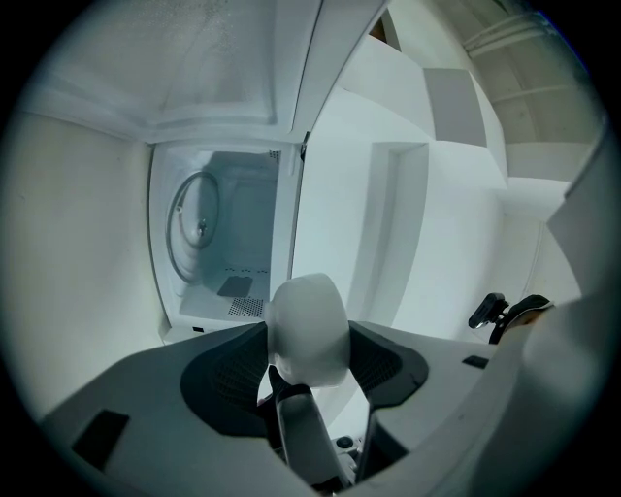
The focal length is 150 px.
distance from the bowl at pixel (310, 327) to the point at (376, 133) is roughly 23.3 inches
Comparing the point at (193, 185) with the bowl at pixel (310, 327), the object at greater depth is the point at (193, 185).
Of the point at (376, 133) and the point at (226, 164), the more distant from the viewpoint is the point at (376, 133).
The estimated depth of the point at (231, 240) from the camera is 16.5 inches.
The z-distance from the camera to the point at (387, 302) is 22.6 inches.
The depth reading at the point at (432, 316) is 24.8 inches.
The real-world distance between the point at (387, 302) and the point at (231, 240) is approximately 25.8 inches.
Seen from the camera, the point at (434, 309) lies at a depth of 24.1 inches.
